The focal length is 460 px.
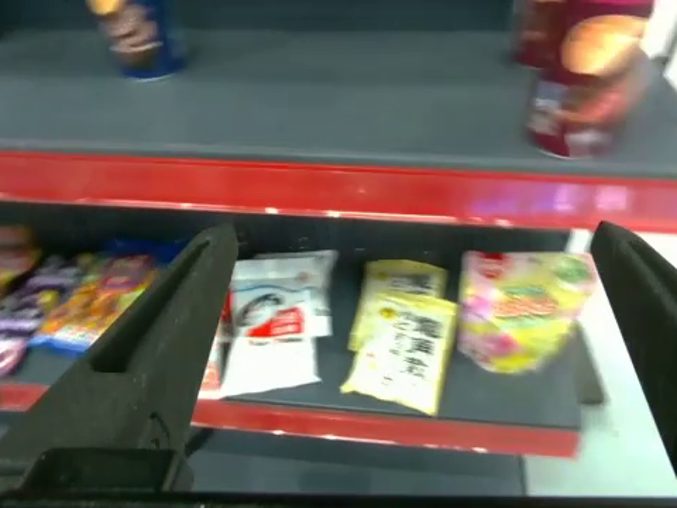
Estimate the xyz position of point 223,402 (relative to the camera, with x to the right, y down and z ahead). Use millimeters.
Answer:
(-161, 212, 679)

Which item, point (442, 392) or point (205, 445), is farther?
point (205, 445)

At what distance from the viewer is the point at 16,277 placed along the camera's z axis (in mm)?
899

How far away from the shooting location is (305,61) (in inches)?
19.70

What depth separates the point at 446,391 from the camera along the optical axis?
663 mm

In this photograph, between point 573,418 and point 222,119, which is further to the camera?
point 573,418

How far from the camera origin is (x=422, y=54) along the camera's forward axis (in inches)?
19.64

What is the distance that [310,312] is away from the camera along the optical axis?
2.394 ft

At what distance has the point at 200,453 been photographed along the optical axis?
3.444 ft

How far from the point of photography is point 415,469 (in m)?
0.973

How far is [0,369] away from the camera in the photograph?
0.749 meters

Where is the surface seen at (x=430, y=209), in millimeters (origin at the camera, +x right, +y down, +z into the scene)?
(69, -32, 340)

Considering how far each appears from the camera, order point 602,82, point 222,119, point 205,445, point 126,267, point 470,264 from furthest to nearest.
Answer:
point 205,445, point 126,267, point 470,264, point 222,119, point 602,82

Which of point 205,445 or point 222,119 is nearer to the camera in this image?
point 222,119

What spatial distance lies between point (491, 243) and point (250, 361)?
0.438 meters

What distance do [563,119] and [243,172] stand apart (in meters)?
0.232

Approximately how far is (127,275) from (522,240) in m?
0.678

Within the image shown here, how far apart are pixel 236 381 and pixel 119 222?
0.406 meters

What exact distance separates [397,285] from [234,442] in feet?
1.833

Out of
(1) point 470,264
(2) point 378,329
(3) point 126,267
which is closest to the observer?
(1) point 470,264

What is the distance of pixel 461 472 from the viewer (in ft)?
3.146

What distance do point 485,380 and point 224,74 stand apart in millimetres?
531

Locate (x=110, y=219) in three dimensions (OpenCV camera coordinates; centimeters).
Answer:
(-41.4, -6.3, 89.4)
